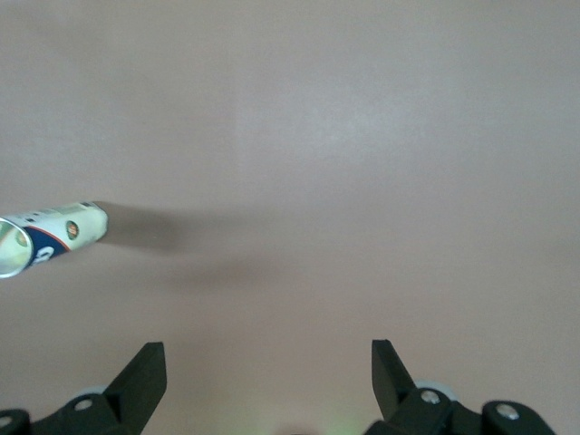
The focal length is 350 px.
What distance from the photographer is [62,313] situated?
0.657 metres

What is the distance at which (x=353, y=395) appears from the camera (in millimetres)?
696

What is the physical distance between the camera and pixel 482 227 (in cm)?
64.1

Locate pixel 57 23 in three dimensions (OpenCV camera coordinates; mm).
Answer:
(-385, -321, 570)

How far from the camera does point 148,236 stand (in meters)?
0.633

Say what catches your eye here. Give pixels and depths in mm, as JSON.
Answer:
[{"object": "can", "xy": [51, 236], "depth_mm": 464}]

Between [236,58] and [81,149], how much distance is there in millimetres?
312

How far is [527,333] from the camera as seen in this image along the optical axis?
0.679 m

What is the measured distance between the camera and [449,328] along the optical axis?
67.4 cm

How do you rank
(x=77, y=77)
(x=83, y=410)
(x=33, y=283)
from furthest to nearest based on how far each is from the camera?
(x=33, y=283)
(x=77, y=77)
(x=83, y=410)

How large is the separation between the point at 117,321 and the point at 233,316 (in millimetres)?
221

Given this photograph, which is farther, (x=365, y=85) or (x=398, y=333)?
(x=398, y=333)

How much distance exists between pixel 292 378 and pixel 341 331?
0.449 feet

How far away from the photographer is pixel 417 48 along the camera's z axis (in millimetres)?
585

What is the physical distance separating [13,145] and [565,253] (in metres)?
1.014

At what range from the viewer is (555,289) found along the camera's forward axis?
0.663m

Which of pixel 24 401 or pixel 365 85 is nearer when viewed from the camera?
pixel 365 85

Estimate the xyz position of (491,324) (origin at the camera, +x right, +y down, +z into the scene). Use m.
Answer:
(0.387, 0.206, 0.674)
